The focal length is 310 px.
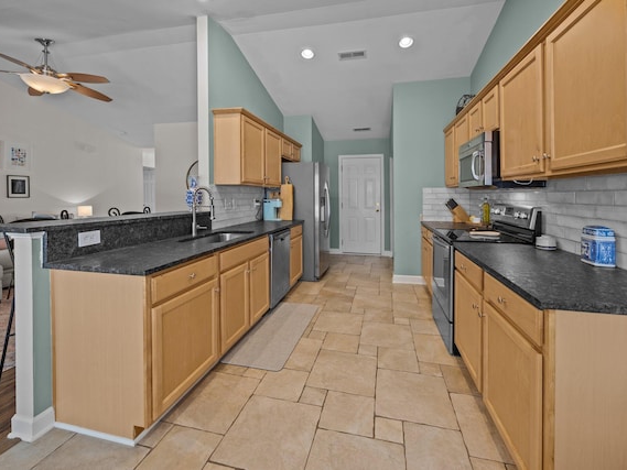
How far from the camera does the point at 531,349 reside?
114cm

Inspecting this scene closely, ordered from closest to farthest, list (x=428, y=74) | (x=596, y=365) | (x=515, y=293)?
1. (x=596, y=365)
2. (x=515, y=293)
3. (x=428, y=74)

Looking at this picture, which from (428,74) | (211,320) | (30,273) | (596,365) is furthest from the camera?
(428,74)

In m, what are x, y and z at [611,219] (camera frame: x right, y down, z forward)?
(1.53, -0.08, 1.57)

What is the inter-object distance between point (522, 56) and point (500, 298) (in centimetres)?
153

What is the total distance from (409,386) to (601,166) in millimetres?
1598

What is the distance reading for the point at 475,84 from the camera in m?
4.07

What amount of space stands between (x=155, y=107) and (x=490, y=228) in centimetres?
574

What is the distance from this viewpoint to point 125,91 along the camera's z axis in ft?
17.4

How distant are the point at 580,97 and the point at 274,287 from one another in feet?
9.50

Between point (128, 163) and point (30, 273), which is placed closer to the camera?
point (30, 273)

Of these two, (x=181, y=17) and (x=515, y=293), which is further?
(x=181, y=17)

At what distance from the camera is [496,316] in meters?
1.50

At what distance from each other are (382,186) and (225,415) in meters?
5.72

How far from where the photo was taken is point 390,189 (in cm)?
664

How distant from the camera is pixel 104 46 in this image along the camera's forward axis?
4.15 m

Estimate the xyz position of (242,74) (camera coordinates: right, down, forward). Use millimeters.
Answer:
(-928, -2127, 4136)

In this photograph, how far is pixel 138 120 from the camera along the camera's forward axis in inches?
249

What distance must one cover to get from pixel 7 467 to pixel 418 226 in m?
4.47

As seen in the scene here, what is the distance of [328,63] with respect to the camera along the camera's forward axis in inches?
172

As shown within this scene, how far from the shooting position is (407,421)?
67.5 inches

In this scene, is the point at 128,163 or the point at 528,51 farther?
the point at 128,163

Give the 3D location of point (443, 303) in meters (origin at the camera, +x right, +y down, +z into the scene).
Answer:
(1.12, 0.59, 2.65)
